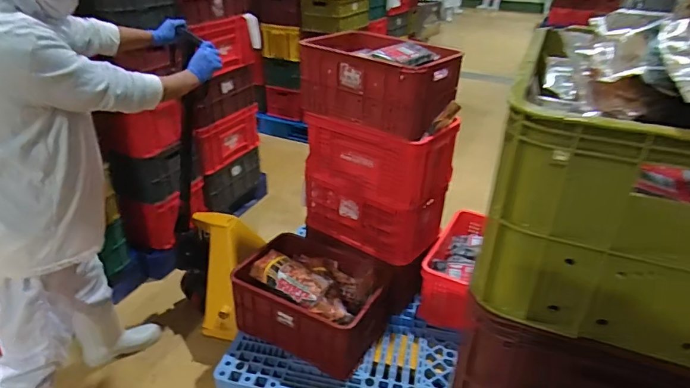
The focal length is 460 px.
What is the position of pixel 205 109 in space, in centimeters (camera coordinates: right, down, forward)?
(-68.4, -41.3, 224.5)

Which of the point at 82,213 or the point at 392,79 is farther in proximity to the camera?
the point at 392,79

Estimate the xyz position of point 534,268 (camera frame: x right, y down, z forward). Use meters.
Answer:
(0.197, 0.077, 0.475)

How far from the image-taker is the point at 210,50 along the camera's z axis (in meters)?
1.414

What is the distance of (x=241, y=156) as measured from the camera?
255.2 cm

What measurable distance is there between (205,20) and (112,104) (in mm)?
1225

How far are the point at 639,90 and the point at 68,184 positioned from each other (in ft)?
3.999

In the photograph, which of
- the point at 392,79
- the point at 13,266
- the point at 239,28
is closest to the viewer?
the point at 13,266

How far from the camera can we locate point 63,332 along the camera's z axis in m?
1.252

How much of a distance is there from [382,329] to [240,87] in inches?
56.20

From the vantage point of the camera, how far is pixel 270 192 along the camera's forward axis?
9.317ft

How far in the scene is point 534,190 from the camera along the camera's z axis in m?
0.445

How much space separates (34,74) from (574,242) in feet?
3.668

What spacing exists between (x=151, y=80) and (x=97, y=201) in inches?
14.55

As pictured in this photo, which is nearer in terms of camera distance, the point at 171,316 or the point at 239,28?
the point at 171,316

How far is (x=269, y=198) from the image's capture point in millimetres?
2827

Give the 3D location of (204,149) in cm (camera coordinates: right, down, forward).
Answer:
(-70.6, -22.5, 229.7)

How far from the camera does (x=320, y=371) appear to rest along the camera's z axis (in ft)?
5.094

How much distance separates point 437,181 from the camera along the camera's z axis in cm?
164.4

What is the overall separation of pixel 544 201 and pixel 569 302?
125mm

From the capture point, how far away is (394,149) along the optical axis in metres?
1.517

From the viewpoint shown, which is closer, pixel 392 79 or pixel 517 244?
pixel 517 244

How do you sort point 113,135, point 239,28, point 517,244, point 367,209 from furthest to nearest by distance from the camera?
point 239,28, point 113,135, point 367,209, point 517,244
